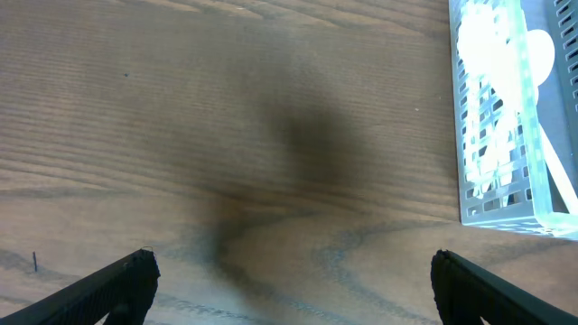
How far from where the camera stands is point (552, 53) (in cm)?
27.7

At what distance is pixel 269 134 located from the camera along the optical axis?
24.5cm

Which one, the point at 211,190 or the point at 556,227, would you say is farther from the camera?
the point at 211,190

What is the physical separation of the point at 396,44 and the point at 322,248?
0.204m

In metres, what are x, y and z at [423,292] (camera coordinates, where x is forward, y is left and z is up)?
(0.213, -0.096, -0.094)

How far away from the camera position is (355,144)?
0.246m

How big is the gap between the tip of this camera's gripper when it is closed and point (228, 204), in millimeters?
139

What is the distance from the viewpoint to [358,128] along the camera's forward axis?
0.824 feet

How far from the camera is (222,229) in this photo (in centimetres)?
21.9

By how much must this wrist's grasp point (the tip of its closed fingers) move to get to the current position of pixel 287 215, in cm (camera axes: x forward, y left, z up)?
(13.0, 0.2, -0.6)

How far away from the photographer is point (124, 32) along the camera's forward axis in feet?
0.884

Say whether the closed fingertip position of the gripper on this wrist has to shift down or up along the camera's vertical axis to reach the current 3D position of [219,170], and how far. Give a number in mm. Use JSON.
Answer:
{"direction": "up", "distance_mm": 28}

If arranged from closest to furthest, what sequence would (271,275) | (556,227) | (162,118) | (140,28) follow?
(556,227) → (271,275) → (162,118) → (140,28)

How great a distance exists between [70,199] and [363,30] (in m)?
0.292

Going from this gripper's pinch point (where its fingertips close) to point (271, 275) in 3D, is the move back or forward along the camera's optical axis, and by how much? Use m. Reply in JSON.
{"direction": "forward", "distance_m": 0.116}

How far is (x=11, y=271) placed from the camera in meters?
0.204

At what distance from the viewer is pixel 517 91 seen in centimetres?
17.4

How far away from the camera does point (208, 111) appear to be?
249 mm

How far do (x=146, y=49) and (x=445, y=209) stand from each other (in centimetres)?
29.3

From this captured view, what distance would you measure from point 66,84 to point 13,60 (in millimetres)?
54

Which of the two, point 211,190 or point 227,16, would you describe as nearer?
point 211,190

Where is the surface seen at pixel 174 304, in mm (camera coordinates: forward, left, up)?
(202, 81, -98)

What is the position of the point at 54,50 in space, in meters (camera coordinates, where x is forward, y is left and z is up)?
(0.260, 0.212, 0.102)

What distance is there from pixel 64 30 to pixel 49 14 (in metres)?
0.024

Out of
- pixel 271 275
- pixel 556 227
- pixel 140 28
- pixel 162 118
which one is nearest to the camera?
pixel 556 227

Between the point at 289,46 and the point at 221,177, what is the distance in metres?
0.138

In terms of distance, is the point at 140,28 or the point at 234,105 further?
the point at 140,28
